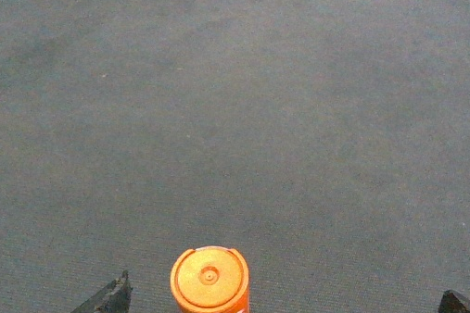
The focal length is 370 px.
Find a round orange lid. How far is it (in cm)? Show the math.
Location: (208, 277)
Edges: (184, 297), (235, 255)
Span in pixels = √((235 - 184)² + (297 - 255)²) = 66 px
Actual span ≈ 4.0 cm
Distance from the camera = focal length × actual span / span in pixels = 370 × 4.0 / 66 = 22.4 cm
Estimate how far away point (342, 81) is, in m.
0.51
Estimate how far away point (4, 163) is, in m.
0.41
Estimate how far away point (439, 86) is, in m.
0.50
